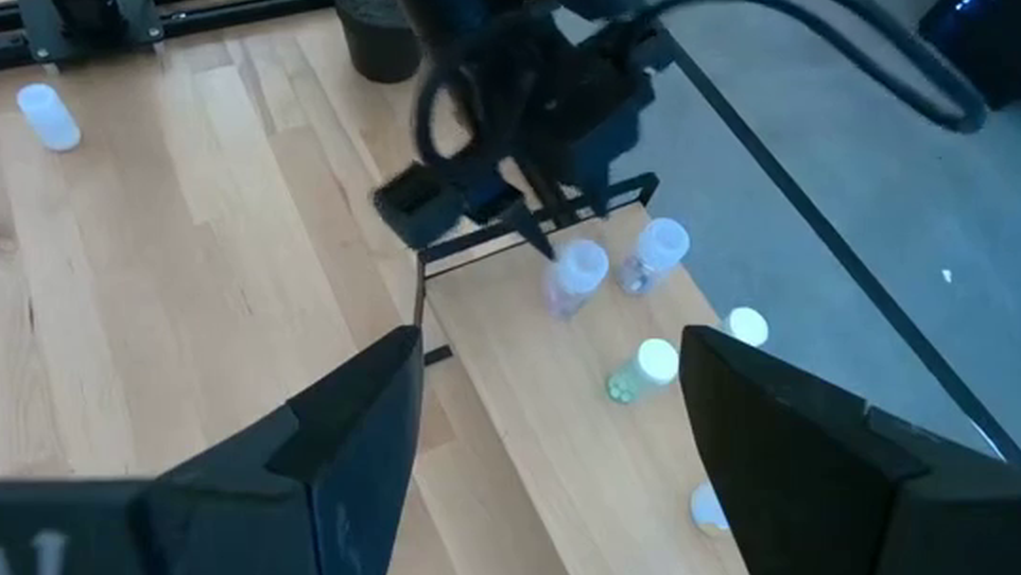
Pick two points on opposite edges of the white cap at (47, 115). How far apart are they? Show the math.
True size ≈ 6.5 cm
Edges: (28, 86), (69, 148)
Size in pixels = √((69 - 28)² + (148 - 86)²) = 74 px
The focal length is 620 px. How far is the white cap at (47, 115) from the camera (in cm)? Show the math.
Depth = focal length · true size / size in pixels = 620 · 6.5 / 74 = 54.5 cm
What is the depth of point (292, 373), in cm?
53.4
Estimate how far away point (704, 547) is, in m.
0.383
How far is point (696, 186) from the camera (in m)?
1.844
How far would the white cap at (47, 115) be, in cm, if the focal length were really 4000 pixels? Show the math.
Depth = focal length · true size / size in pixels = 4000 · 6.5 / 74 = 351.4 cm
